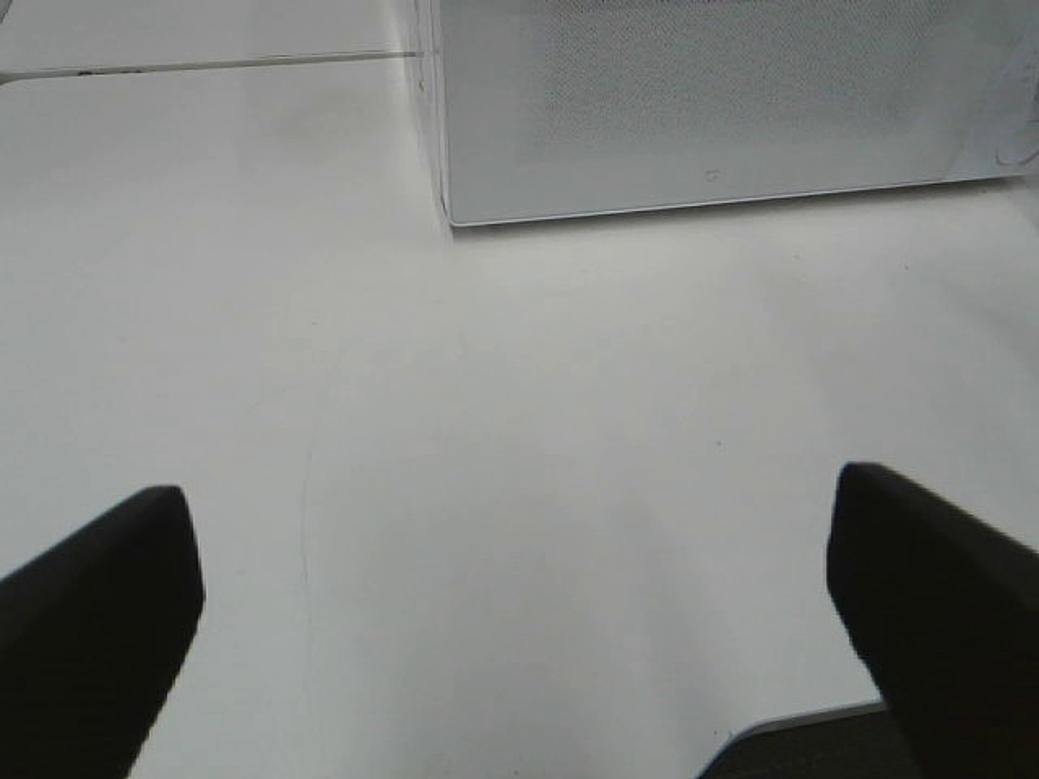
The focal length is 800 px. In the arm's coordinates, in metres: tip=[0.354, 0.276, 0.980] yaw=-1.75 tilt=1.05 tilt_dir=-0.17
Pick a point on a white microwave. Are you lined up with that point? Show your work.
White microwave: pixel (564, 106)
Where the gripper would land if it went straight down: below the image
Gap right in the image ≈ 0.027 m
Gap up in the image ≈ 0.325 m
Image right, in the arm's axes = (cos(yaw), sin(yaw)) = (cos(-1.75), sin(-1.75)) = (-0.178, -0.984)
Image up, in the arm's axes = (-sin(yaw), cos(yaw)) = (0.984, -0.178)
Move = gap right · image right + gap up · image up = 0.027 · (-0.178, -0.984) + 0.325 · (0.984, -0.178) = (0.315, -0.084) m
Goal = tip + move = (0.354, 0.276) + (0.315, -0.084) = (0.669, 0.192) m
Distance to move = √(0.315² + (-0.084)²) = 0.326 m
Lined up (within 0.02 m)? 0.326 ≥ 0.02, so no
